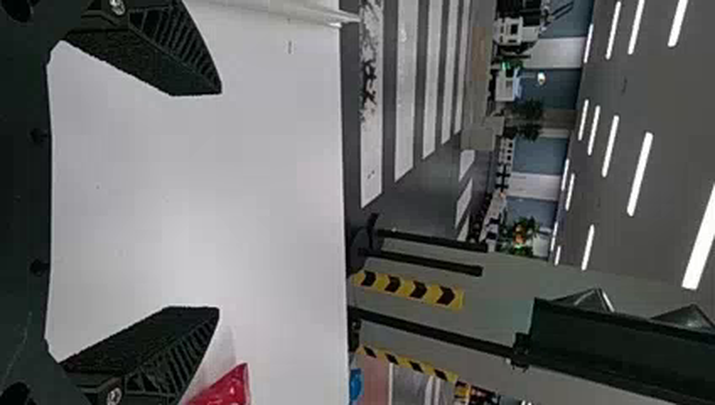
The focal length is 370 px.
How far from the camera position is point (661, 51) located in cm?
519.0

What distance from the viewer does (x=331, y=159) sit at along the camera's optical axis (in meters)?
0.611

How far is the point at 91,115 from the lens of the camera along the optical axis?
27.2cm

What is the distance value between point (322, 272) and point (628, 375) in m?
1.471

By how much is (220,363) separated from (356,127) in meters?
2.154

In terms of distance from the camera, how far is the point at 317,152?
57.1 cm

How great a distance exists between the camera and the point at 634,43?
260.52 inches

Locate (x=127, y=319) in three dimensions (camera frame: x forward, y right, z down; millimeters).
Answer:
(318, -202, 104)

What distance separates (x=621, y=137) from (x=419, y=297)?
6335 mm

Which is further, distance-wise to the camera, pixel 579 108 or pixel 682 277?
pixel 579 108

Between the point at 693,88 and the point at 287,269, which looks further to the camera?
the point at 693,88

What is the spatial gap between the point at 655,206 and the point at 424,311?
3.981 m

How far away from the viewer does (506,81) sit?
828.8 cm

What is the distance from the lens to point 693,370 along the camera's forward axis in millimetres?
1360

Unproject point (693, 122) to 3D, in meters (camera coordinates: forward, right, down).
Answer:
(3.908, 3.624, -0.847)

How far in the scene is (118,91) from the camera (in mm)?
287

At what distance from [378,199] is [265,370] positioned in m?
2.553

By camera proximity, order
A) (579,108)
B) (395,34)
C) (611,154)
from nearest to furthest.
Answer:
(395,34) < (611,154) < (579,108)

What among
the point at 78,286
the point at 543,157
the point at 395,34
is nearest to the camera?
the point at 78,286

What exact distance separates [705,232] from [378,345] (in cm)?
316.2

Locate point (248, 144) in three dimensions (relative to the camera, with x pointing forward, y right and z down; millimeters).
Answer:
(429, -128, -66)

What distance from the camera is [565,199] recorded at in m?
12.295
